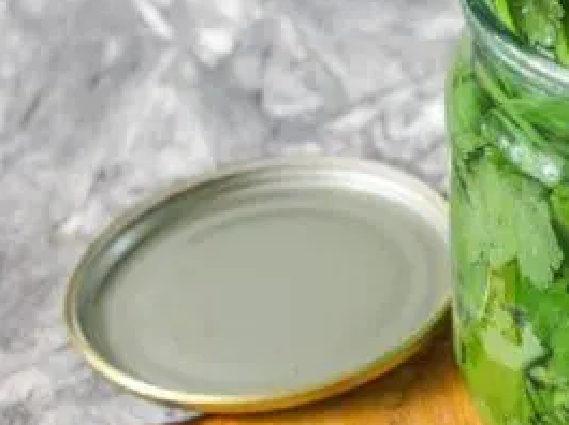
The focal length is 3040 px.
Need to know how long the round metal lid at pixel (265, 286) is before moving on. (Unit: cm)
About 8.5 cm.
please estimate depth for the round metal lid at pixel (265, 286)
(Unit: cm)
It's roughly 67.0 cm from the lens.
